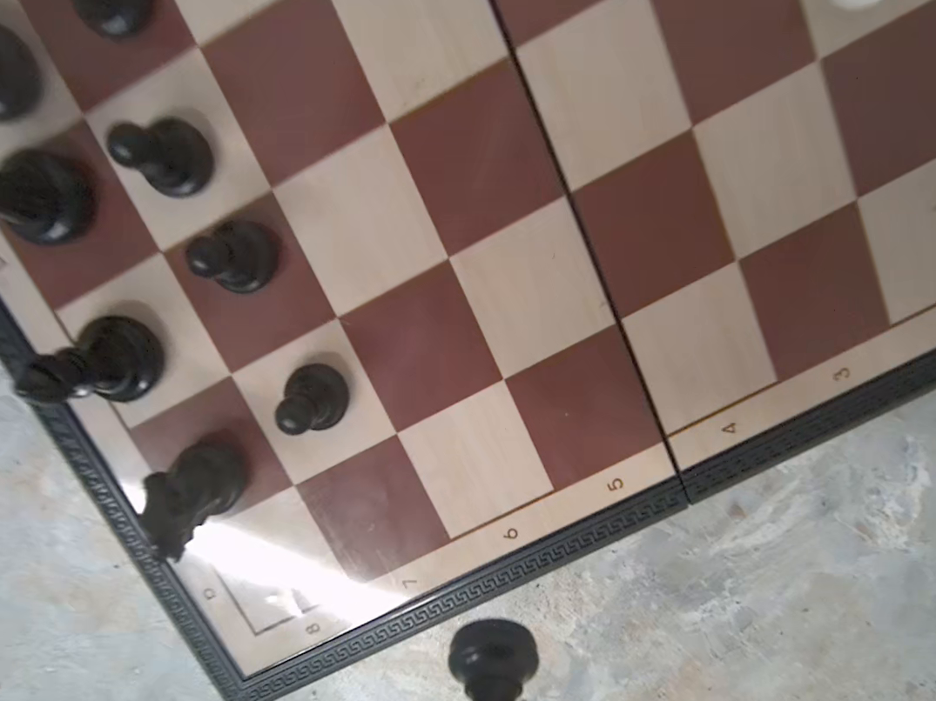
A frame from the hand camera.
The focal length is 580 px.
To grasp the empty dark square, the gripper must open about 30mm.
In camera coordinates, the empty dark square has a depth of 158mm.
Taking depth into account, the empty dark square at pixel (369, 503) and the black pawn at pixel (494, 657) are 69mm apart.
